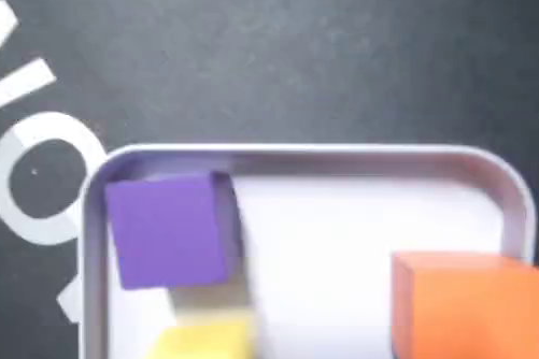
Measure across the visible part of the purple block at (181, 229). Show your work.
True span ≈ 3.8 cm
Edge pixels: (114, 238), (238, 223)
Span in pixels = √((238 − 114)² + (238 − 223)²) = 125 px
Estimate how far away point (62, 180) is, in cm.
13.7
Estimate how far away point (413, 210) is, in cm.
12.0
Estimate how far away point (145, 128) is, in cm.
13.0
